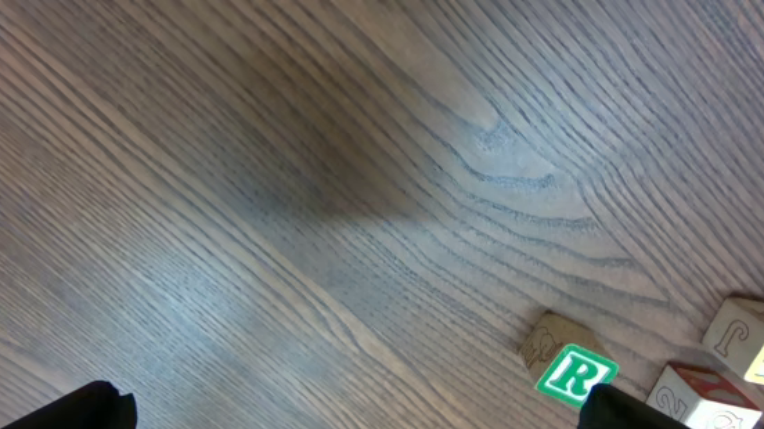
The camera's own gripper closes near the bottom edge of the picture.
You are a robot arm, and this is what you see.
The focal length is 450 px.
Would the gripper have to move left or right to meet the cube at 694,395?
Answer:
Right
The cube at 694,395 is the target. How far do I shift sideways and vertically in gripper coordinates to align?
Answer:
17.7 centimetres to the right, 9.1 centimetres down
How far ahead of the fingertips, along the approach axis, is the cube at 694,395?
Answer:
9.8 centimetres
